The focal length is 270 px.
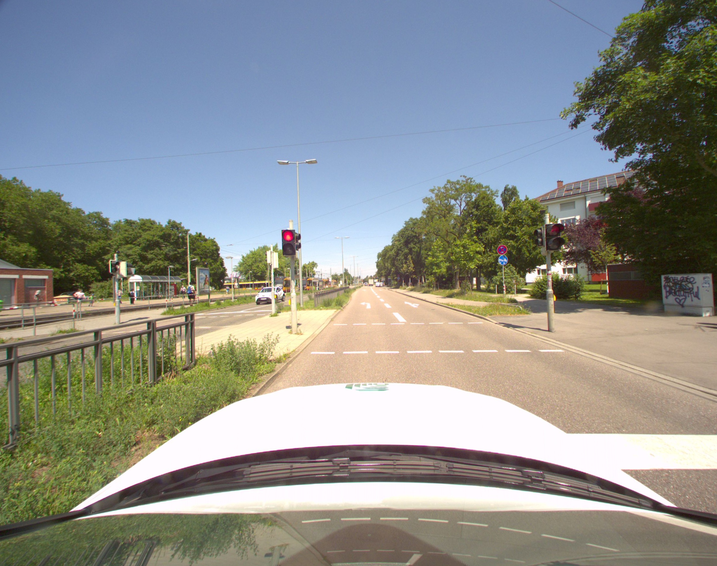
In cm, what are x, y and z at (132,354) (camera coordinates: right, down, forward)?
(-328, 102, 381)

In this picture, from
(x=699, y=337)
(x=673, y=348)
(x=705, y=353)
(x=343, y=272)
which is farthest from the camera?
(x=343, y=272)

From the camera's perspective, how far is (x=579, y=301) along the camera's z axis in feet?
48.0

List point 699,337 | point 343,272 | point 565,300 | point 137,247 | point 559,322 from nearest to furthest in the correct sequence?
1. point 699,337
2. point 559,322
3. point 565,300
4. point 343,272
5. point 137,247

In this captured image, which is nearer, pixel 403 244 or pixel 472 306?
pixel 472 306

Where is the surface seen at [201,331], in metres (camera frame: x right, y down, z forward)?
(-5.77, 1.76, 9.57)

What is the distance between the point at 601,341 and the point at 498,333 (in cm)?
222

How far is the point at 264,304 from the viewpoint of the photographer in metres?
23.9

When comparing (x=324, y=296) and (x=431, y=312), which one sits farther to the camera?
(x=324, y=296)

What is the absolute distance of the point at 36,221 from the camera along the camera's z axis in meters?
46.0

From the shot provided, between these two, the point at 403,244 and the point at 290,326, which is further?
the point at 403,244

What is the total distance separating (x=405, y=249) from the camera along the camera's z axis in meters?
62.5

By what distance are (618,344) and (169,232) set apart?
213 ft

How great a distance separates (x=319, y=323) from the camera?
9967 millimetres

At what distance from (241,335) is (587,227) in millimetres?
33527

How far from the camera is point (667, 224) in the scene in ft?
34.5

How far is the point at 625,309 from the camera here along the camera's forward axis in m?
10.9

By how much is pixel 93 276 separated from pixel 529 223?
282ft

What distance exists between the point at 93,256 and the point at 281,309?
241 feet

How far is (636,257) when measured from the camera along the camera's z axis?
39.3 feet

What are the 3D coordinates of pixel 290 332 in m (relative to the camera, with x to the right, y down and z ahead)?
(-2.16, 1.50, 7.94)

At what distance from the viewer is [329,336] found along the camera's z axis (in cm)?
765

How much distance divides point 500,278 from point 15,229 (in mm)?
71846
